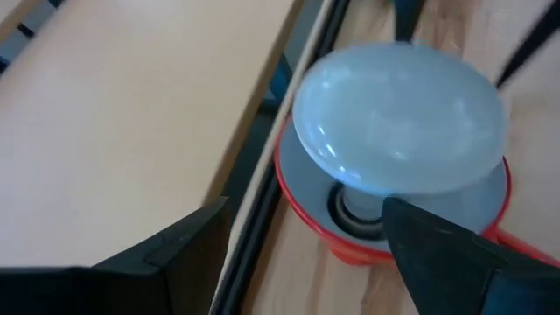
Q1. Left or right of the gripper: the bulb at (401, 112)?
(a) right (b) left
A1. a

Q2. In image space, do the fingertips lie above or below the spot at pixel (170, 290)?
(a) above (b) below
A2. a

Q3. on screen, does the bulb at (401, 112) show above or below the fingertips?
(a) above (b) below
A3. a

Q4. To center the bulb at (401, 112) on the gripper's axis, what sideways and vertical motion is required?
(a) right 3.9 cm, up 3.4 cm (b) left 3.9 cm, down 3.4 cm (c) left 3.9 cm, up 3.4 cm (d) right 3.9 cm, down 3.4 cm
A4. a

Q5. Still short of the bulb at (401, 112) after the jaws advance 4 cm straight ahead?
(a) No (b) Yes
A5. a

